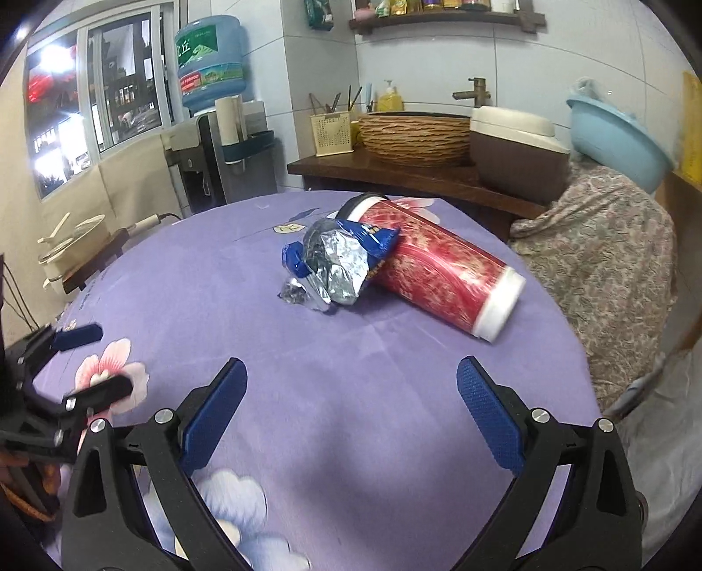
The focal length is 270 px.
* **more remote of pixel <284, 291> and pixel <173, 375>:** pixel <284, 291>
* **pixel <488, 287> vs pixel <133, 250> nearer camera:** pixel <488, 287>
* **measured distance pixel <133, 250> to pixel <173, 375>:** 392mm
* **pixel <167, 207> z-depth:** 948mm
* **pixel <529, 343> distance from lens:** 192mm
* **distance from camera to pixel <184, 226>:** 450mm
